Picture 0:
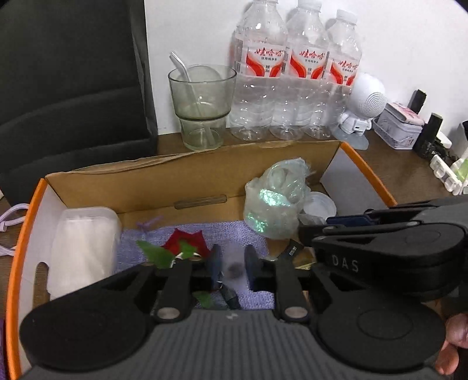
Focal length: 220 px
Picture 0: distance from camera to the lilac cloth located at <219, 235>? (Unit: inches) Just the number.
8.1

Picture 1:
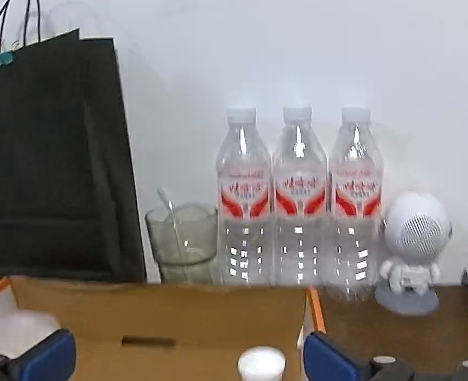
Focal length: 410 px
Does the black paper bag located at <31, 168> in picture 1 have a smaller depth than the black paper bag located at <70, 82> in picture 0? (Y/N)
N

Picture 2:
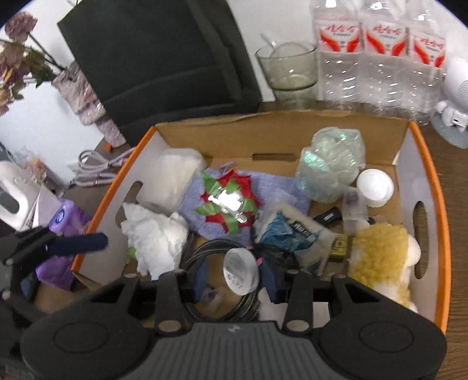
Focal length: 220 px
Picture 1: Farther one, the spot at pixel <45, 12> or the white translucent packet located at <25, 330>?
spot at pixel <45, 12>

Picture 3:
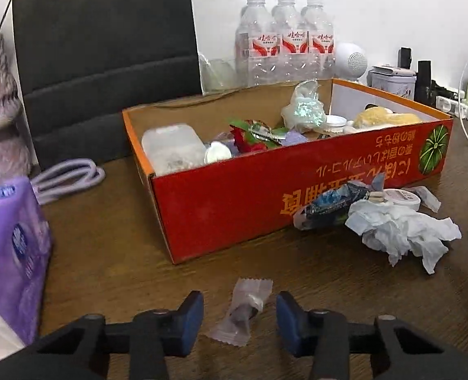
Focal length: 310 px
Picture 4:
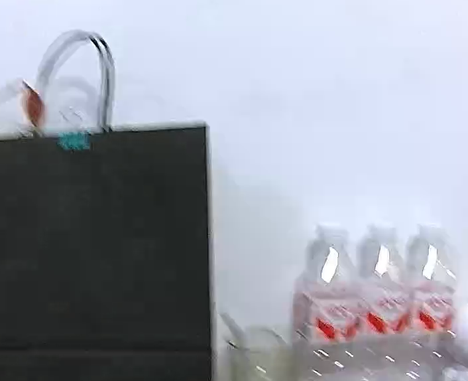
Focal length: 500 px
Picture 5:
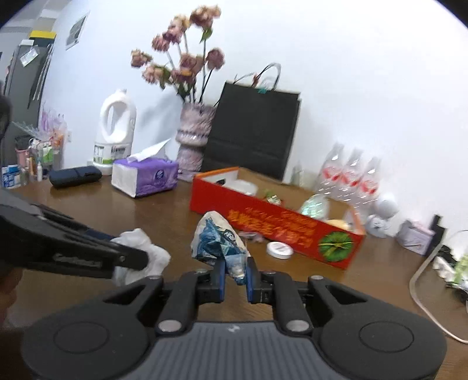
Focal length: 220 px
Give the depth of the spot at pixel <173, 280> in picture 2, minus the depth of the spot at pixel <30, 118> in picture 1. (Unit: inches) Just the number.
-12.4

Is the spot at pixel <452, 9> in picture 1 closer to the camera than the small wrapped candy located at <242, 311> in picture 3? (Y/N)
N

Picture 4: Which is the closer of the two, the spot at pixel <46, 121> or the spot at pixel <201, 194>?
spot at pixel <201, 194>

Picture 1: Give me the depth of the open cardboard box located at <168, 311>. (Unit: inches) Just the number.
14.8

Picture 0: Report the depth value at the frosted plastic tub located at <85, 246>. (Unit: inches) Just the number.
6.1

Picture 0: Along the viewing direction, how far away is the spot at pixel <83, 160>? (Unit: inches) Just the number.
8.0

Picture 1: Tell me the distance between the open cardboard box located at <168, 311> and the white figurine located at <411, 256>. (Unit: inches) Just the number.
10.9

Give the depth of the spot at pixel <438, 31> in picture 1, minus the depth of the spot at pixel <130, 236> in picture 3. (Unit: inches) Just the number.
7.0

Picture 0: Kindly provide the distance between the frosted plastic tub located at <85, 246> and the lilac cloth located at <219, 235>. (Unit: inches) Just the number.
5.0

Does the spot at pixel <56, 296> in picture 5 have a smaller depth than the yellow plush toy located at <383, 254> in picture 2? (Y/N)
N

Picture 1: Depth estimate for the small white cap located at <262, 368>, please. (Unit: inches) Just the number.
12.7

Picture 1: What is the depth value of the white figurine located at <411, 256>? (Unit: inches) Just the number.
16.9

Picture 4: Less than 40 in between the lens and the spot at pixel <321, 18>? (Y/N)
Y

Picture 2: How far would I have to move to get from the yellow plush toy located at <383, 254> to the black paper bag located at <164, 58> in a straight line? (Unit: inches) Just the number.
12.4

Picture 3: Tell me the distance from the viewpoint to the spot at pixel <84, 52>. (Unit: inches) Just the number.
13.6

